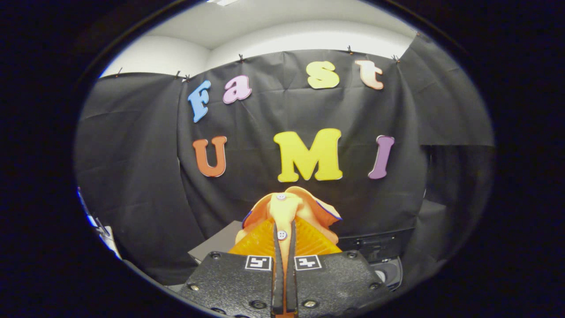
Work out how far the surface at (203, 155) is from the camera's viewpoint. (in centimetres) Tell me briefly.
About 90.0 centimetres.
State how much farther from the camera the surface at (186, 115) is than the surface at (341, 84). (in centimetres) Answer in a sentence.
The surface at (186, 115) is farther by 23.3 centimetres.
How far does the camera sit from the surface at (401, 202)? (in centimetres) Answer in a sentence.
I'd estimate 65.0 centimetres.
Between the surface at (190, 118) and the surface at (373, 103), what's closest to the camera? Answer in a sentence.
I'd say the surface at (373, 103).
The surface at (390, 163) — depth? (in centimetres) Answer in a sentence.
I'd estimate 69.2 centimetres.
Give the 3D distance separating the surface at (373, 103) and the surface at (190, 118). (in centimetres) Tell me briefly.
131.5 centimetres
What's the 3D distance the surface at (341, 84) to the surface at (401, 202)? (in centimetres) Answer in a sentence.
I'd say 91.6 centimetres.
